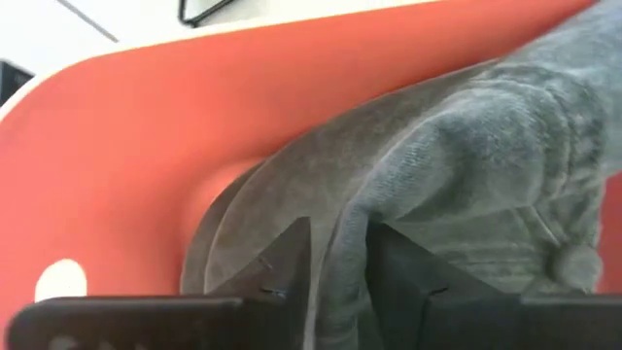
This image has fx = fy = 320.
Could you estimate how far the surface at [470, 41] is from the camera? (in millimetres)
The depth is 110 millimetres.
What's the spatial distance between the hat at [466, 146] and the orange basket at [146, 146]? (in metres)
Around 0.126 metres, point to point.
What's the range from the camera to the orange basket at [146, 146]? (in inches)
It's roughly 5.4 inches from the lens.
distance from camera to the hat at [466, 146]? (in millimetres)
Looks like 95 millimetres.
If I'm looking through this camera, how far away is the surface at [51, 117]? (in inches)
I'd say 4.0 inches.
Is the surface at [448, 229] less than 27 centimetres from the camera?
Yes
